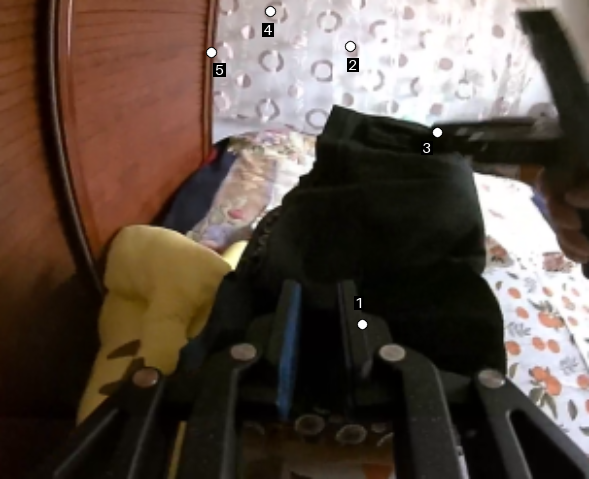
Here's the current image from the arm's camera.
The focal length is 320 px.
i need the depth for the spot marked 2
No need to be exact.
about 1579 mm
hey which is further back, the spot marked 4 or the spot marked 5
the spot marked 4
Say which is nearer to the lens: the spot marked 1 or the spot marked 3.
the spot marked 1
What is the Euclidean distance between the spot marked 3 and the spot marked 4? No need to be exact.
about 1762 mm
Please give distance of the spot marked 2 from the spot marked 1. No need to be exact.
about 1878 mm
